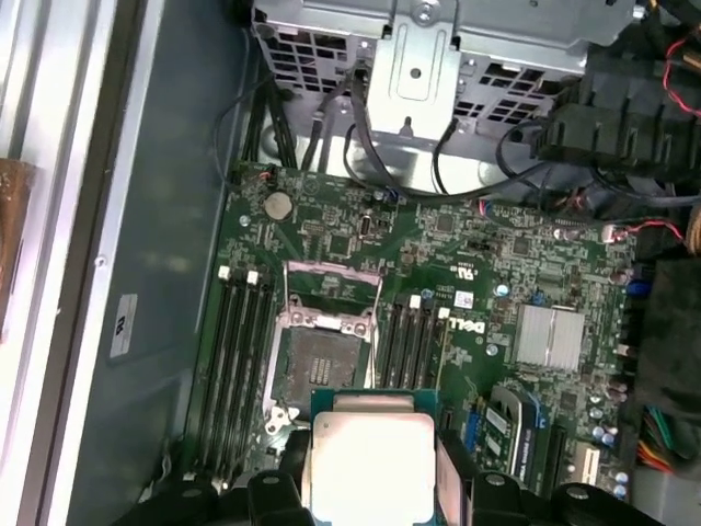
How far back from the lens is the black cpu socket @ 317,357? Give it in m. 0.315
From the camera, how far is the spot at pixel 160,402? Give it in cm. 27.4
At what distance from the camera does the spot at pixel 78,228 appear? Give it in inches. 6.7
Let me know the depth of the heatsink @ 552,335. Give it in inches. 12.1
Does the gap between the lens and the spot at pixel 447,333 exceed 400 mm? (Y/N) N
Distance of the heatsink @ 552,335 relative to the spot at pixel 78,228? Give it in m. 0.294
